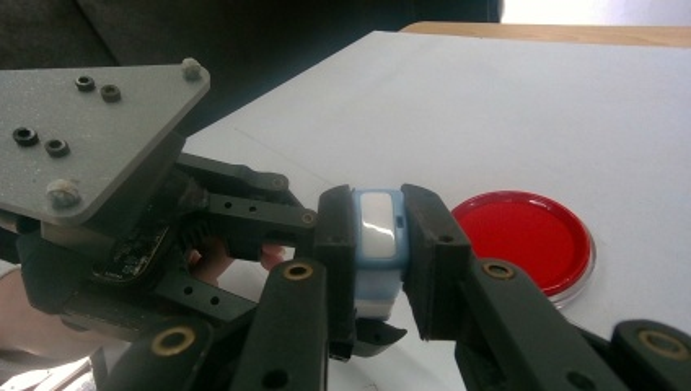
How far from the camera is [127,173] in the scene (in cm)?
8.8

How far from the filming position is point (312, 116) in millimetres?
409

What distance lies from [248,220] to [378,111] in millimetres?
259

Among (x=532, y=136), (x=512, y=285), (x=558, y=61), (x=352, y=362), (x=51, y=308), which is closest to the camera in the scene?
(x=512, y=285)

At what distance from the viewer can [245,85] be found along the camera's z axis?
3.737 ft

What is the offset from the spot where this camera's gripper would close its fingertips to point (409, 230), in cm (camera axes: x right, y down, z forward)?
(0.7, 0.2, -2.6)

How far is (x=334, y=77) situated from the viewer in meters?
0.474

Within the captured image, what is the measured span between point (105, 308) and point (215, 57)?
3.552 feet

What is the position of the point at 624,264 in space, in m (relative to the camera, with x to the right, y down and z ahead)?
(0.145, 0.036, 0.181)

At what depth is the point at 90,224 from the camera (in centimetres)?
9.5

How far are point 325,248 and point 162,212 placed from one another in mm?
86

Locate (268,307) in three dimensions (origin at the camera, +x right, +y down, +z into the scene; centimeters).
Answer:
(-1.3, 1.9, 6.0)

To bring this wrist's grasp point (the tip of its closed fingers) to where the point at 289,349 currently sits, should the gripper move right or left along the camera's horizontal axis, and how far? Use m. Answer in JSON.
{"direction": "left", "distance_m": 0.017}

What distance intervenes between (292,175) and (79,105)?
0.237 m

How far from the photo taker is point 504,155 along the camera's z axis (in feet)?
0.882

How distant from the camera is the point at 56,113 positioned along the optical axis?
91 millimetres

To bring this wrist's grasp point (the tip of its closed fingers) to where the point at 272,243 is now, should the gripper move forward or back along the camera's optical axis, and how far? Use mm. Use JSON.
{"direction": "forward", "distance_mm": 49}

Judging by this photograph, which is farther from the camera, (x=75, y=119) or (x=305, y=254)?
(x=305, y=254)

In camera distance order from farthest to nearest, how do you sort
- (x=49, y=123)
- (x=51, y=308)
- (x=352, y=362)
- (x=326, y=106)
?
(x=326, y=106)
(x=352, y=362)
(x=51, y=308)
(x=49, y=123)

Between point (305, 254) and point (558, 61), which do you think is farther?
point (558, 61)

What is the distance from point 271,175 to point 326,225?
8.6 centimetres

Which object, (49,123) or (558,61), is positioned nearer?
(49,123)

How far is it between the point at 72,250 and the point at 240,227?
0.058 metres

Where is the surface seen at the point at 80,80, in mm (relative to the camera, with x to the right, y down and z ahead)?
(-72, -31, 96)

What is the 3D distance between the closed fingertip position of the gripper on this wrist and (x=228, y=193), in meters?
0.075

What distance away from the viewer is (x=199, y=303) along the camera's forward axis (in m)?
0.123

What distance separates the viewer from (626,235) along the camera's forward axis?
0.193 m
